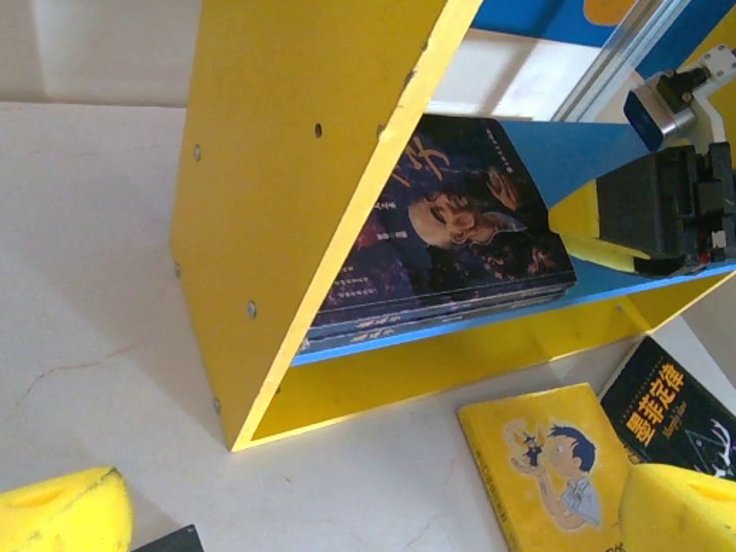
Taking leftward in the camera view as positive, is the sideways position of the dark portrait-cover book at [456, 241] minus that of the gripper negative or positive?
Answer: negative
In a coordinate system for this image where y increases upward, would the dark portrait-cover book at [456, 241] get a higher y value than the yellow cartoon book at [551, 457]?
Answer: yes
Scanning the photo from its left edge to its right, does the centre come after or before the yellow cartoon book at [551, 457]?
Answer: before
